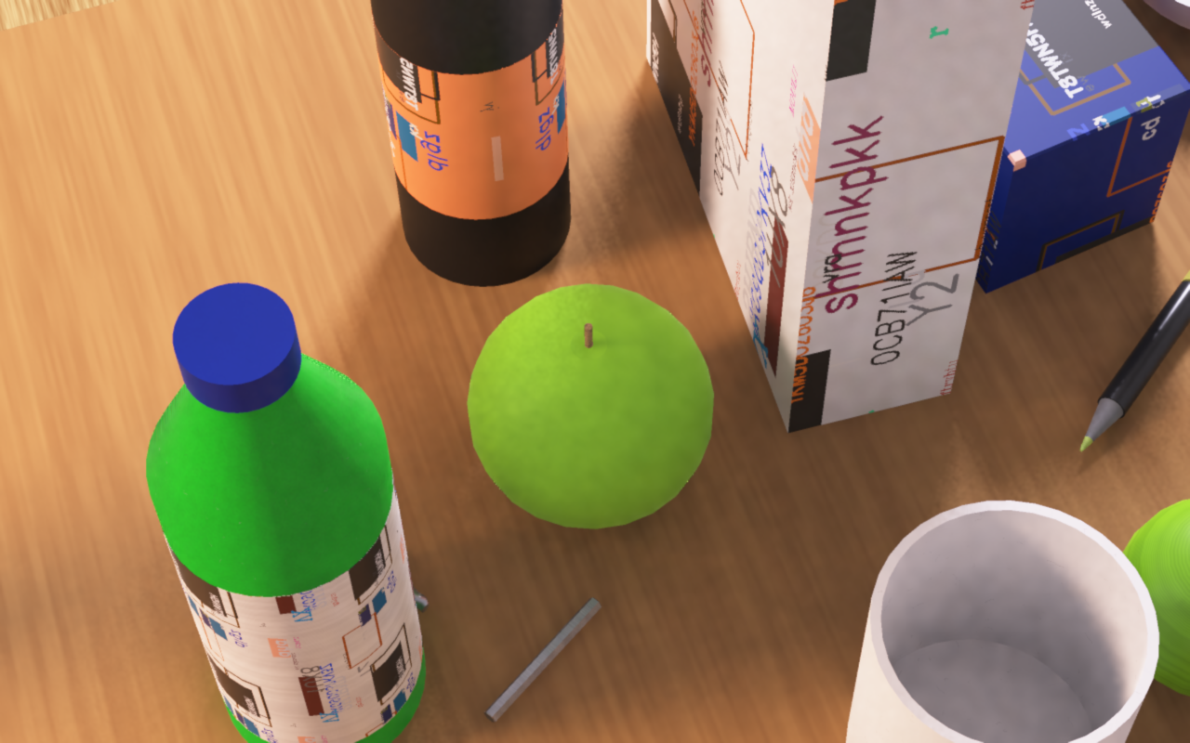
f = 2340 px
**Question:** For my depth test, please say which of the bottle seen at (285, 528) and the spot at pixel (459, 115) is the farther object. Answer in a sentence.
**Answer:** Measured from the camera, the farther of the bottle seen at (285, 528) and the spot at pixel (459, 115) is the spot at pixel (459, 115).

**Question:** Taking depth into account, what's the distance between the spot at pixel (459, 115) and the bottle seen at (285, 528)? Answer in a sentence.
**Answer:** The straight-line distance between the spot at pixel (459, 115) and the bottle seen at (285, 528) is 7.3 inches.

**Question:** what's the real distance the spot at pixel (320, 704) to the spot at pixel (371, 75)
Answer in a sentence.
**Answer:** The real-world distance between the spot at pixel (320, 704) and the spot at pixel (371, 75) is approximately 11.0 inches.

